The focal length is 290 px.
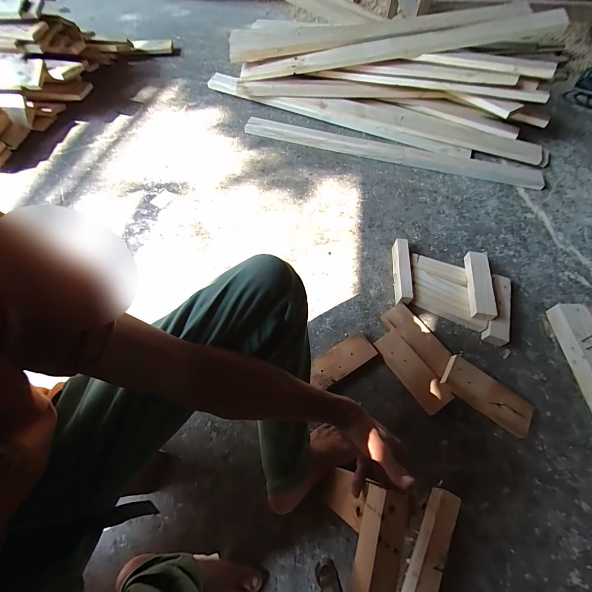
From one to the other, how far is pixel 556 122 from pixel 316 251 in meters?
1.49

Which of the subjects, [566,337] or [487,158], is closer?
[566,337]

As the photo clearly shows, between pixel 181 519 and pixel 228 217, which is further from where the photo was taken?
pixel 228 217

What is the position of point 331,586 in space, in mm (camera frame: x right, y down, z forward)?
(44, 355, 350)

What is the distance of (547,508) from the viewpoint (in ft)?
1.91

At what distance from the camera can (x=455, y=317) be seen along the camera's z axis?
2.562 ft

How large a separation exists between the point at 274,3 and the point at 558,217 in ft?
7.58

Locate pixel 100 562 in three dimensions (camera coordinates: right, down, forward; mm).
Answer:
(-349, 476, 517)

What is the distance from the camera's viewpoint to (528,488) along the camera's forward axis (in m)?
0.60

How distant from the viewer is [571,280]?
0.89m

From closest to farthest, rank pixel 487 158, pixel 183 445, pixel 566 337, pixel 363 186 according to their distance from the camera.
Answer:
pixel 183 445 → pixel 566 337 → pixel 363 186 → pixel 487 158

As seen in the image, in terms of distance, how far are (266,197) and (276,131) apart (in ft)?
1.21

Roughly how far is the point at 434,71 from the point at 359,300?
98.0 cm

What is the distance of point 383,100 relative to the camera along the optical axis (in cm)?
125.8

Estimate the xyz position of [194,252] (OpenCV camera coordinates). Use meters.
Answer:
(-0.307, -0.130, 0.899)

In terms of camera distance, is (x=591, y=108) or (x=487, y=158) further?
(x=591, y=108)

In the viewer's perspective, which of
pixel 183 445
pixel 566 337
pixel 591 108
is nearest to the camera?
pixel 183 445

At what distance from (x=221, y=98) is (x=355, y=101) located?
0.59 metres

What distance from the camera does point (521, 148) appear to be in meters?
1.19

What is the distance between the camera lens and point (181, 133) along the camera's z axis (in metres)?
1.26

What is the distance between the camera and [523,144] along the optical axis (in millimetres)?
1189

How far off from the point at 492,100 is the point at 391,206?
571mm

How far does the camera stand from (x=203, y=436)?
2.062 ft
